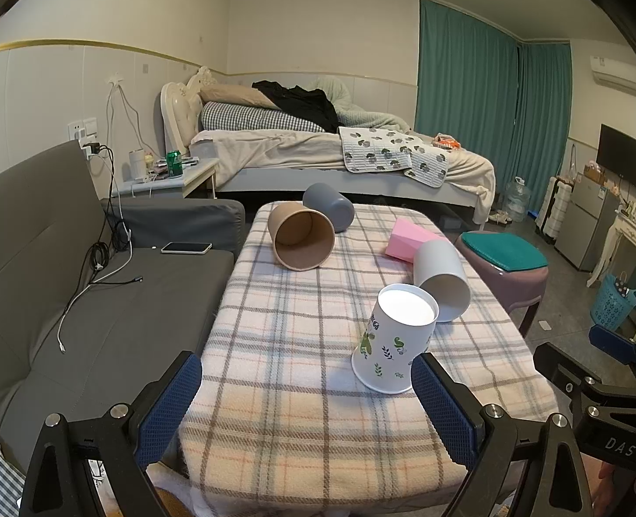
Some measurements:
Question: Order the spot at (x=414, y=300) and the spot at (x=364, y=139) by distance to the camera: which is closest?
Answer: The spot at (x=414, y=300).

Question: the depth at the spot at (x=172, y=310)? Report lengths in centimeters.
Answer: Around 56.1 cm.

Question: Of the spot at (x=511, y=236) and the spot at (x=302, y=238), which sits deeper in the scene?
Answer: The spot at (x=511, y=236).

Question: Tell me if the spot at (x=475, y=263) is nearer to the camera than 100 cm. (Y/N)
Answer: Y.

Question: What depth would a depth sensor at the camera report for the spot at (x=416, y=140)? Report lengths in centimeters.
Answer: Around 152.0 cm.

